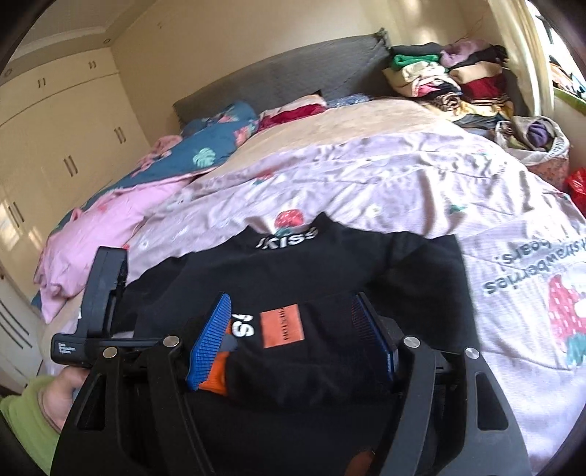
1. Tell me how far into the scene the surface at column 123, row 312 sits, measured from the camera. Round it. Write numbers in words.
thirteen inches
2. Tell me how far into the scene the orange cuff seen at column 216, row 376 sits, measured from the camera. Round it. Write numbers in words.
eight inches
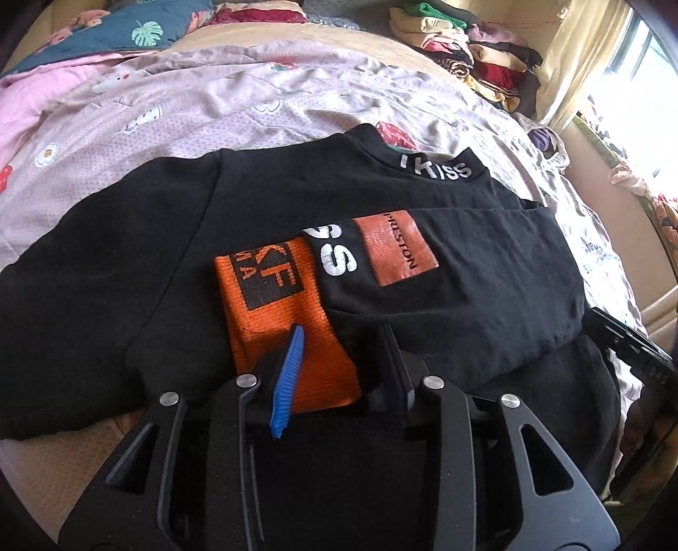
3. Tell me how far into the scene the bed seen at column 237, row 102 sits, measured from the camera. Round it. Write numbers in words.
nine inches
4. Tell me how far into the scene the black shirt seen at column 127, row 271 sits, measured from the camera. Round it. Write numbers in words.
four inches
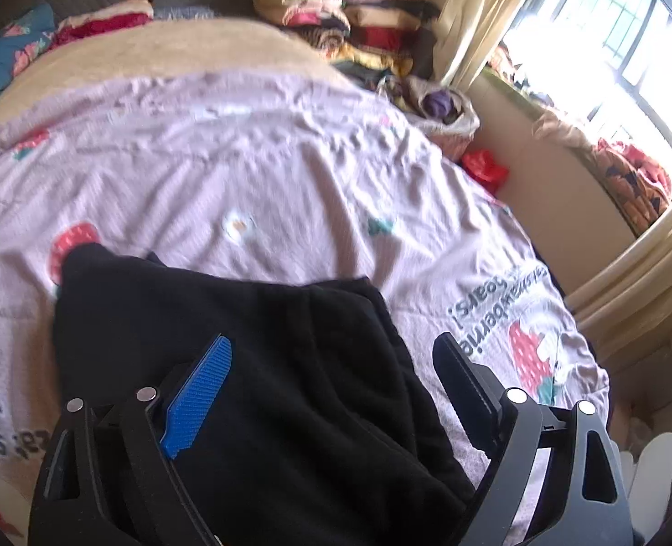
5. Tell me how far into the scene the surface at column 526, row 204 sits, measured from the camera. Round it. Write numbers in words.
forty-nine inches
6. Tell me how far into the scene the pink strawberry-print bedsheet seen at column 248, row 164 sits, measured from the camera. Round it. Write numbers in words.
eleven inches
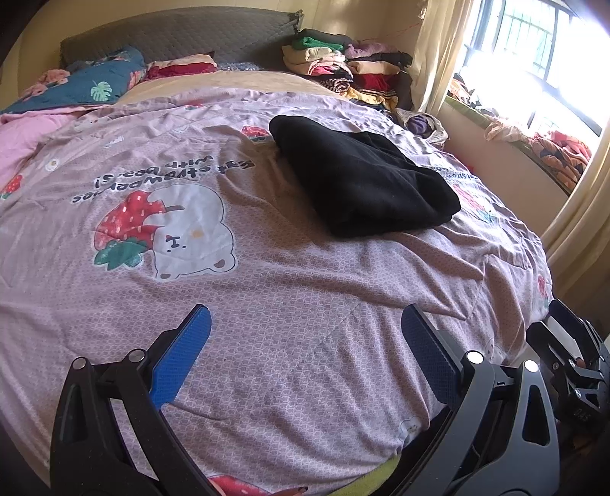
7. Tell me how far into the scene the pink strawberry-print bedspread seen at column 267, row 305 sits, measured from the camera. Round it. Write numbers in words.
six inches
8. Tell me how far into the scene the folded black garment seen at column 362, row 183 sits, measured from the camera. Round it. Write numbers in words.
eight inches
